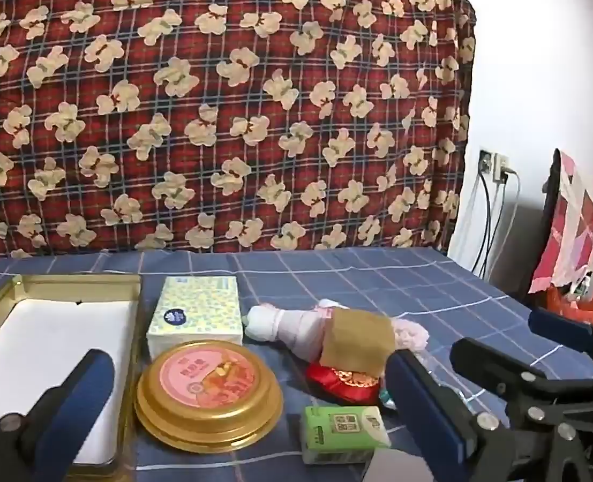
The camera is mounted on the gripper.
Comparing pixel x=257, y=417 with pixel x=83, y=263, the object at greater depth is pixel x=83, y=263.
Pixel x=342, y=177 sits 0.70 metres from the camera.
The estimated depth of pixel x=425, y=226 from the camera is 0.83 metres.
